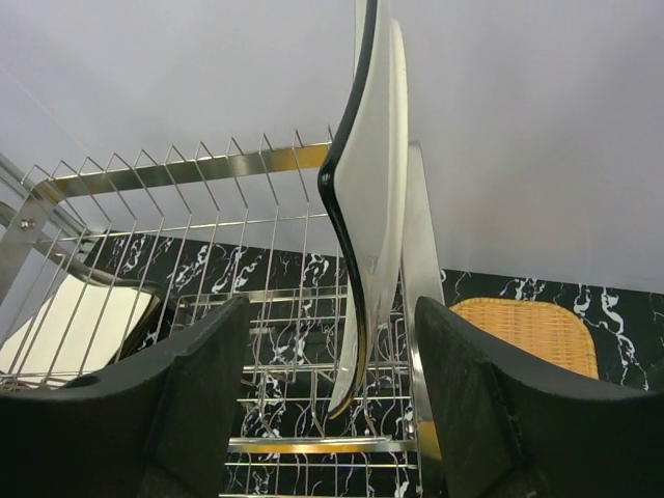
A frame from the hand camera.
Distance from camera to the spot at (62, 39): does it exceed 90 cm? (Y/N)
N
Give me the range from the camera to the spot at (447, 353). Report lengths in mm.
107 mm
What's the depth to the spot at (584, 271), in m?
0.611 m
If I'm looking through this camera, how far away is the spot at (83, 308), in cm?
72.5 cm
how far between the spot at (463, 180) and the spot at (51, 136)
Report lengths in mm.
644 mm
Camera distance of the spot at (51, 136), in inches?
25.6 in
